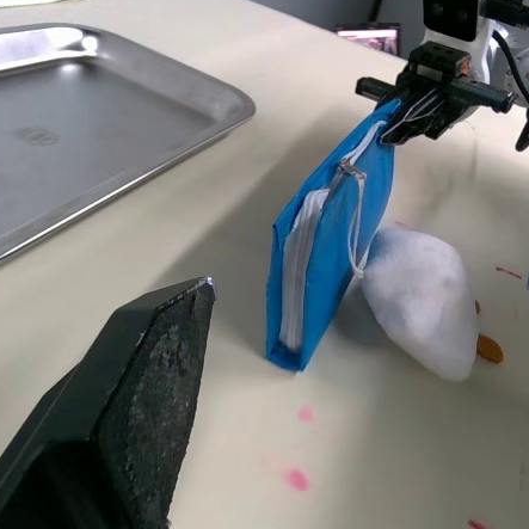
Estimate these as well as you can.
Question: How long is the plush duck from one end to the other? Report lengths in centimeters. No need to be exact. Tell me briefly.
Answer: About 9 cm.

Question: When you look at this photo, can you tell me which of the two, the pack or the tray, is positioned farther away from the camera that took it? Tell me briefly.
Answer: The more distant is the tray.

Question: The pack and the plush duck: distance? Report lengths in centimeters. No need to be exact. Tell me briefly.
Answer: 5 cm

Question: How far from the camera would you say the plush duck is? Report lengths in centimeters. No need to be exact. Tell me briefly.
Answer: 23 cm.

